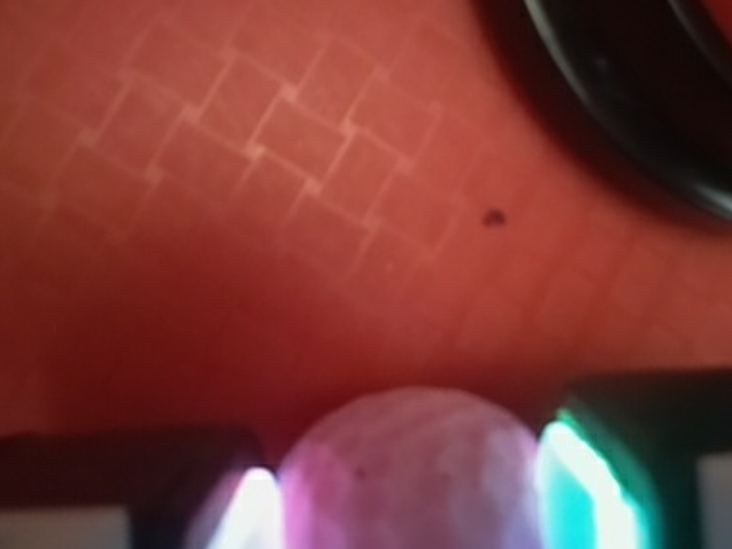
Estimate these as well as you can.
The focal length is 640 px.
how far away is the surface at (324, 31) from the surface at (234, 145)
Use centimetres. 1.8 cm
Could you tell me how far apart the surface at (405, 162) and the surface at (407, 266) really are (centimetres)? 1.3 cm
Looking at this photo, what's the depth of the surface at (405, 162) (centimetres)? 7.9 cm
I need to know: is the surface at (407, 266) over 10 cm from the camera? no
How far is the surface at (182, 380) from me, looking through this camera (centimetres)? 7.7 cm
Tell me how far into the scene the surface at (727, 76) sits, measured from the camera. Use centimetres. 5.9 cm
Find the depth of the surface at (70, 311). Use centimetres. 7.4 cm
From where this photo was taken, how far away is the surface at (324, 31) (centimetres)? 7.6 cm
